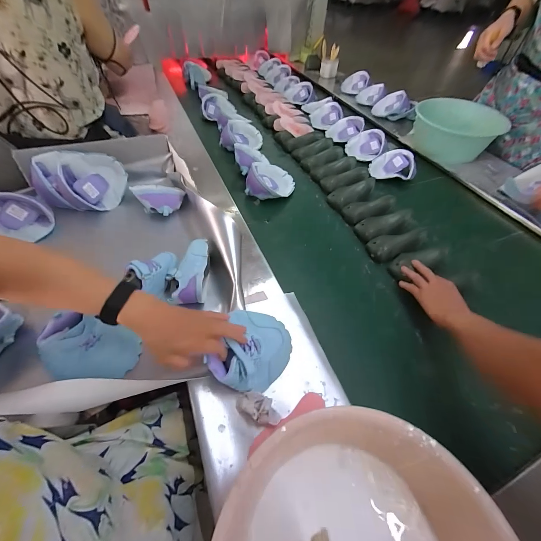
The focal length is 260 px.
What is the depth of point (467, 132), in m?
0.958
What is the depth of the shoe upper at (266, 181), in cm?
83.4
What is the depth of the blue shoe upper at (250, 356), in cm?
46.5
